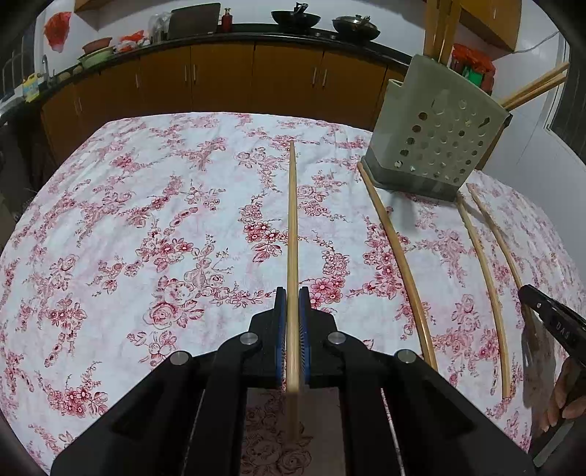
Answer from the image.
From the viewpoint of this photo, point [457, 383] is 9.9 cm away.
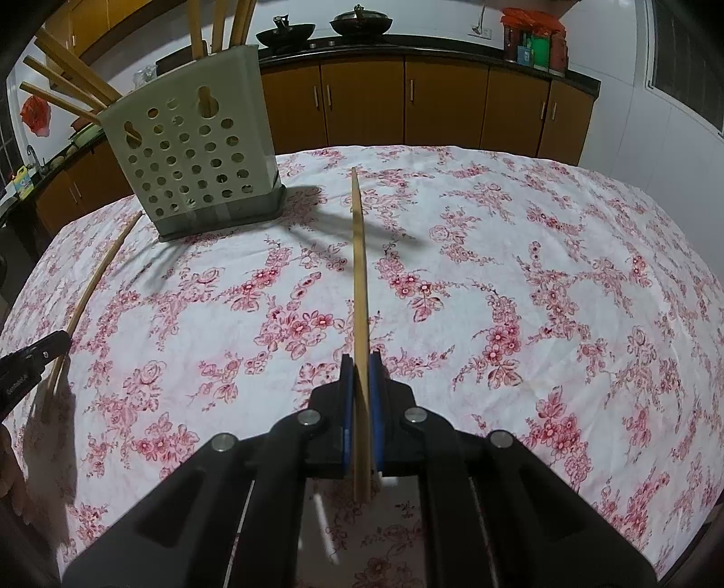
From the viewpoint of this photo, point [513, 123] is 108.4 cm away.
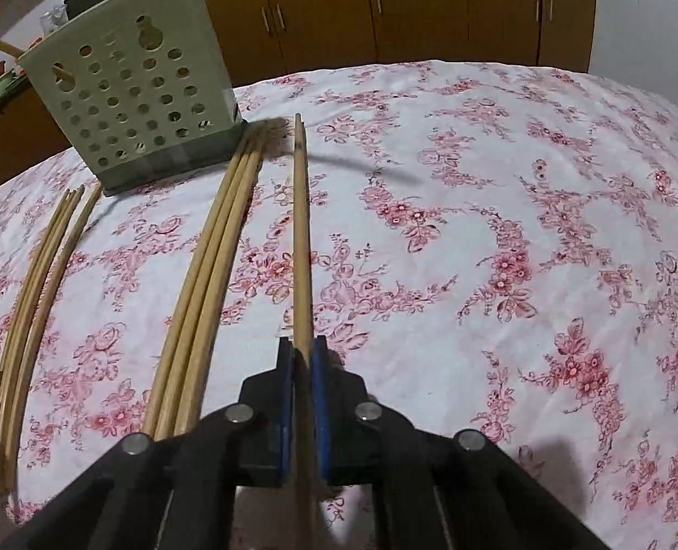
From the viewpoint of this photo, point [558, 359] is 11.5 cm away.
